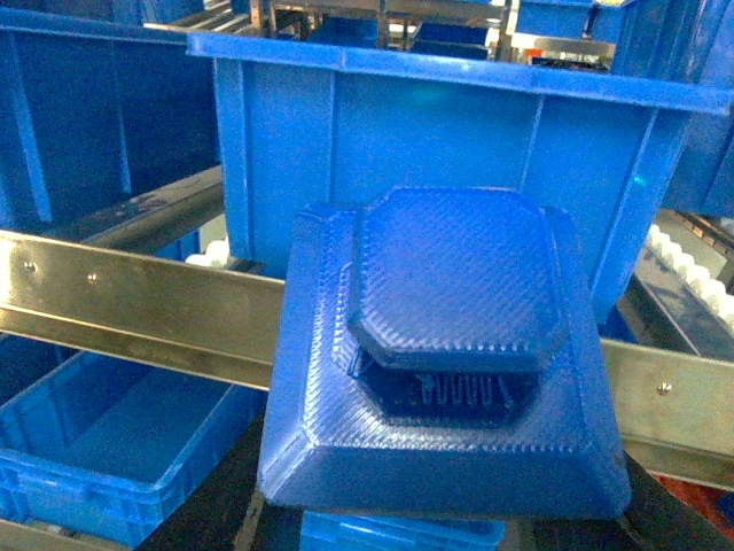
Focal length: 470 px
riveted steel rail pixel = (127, 304)
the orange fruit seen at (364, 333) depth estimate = orange fruit not found
